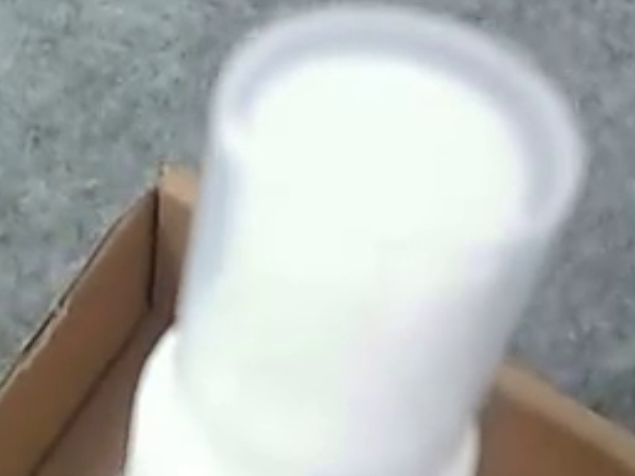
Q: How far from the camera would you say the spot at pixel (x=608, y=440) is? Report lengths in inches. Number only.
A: 9.3
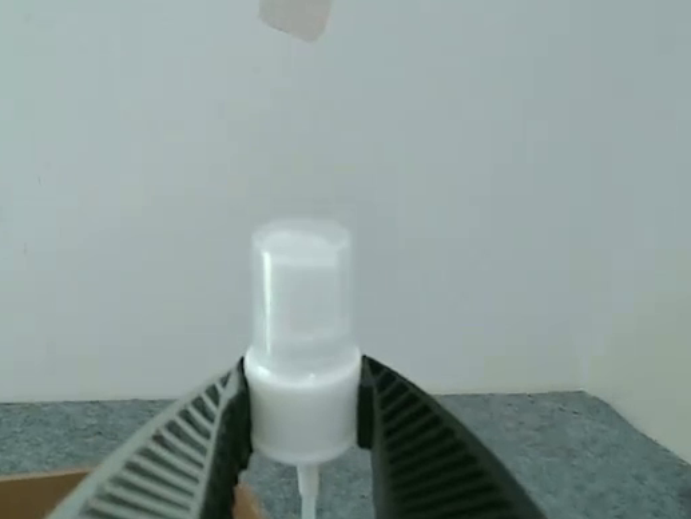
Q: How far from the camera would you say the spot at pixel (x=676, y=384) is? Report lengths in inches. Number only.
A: 30.2
